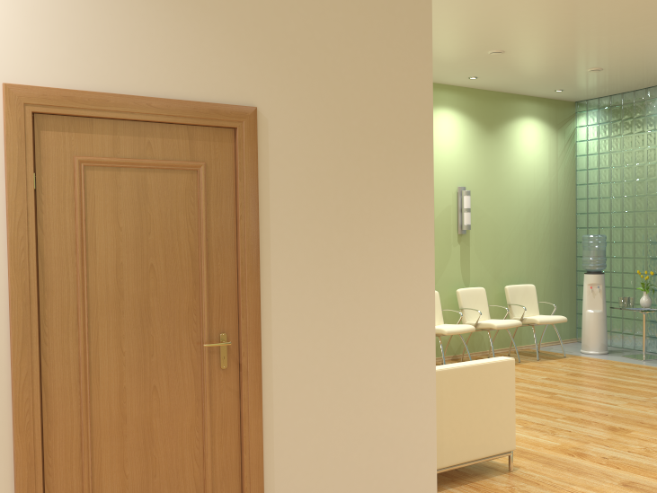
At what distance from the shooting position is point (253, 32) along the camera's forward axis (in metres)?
3.55

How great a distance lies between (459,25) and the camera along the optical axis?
688 centimetres

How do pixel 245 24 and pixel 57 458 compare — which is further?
pixel 245 24

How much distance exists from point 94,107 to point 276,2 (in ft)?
3.23

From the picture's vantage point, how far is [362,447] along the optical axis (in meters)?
3.89

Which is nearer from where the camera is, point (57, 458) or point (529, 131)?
point (57, 458)

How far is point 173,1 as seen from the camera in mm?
3345

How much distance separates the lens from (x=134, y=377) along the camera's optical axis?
3.27 m

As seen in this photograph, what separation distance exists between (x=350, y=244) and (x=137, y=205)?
105 cm

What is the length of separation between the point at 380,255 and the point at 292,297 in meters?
0.54

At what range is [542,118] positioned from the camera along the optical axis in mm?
10546

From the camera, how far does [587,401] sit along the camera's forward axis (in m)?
7.10

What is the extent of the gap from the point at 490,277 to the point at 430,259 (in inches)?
241

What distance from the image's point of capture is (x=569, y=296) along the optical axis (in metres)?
10.9

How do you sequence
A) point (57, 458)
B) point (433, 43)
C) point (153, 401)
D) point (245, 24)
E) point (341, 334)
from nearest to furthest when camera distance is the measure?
point (57, 458) → point (153, 401) → point (245, 24) → point (341, 334) → point (433, 43)

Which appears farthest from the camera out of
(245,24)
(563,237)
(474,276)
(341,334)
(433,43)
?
(563,237)

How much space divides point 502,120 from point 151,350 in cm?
772

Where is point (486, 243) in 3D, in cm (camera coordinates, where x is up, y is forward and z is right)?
(3, 999, 200)

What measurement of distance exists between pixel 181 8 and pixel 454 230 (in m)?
6.73

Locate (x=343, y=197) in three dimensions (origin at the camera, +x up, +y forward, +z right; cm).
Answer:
(24, 382, 7)

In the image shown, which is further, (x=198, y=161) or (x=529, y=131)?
(x=529, y=131)

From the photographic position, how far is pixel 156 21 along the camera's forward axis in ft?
10.8

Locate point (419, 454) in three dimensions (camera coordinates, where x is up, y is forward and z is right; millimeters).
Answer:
(-1079, 4084, 470)
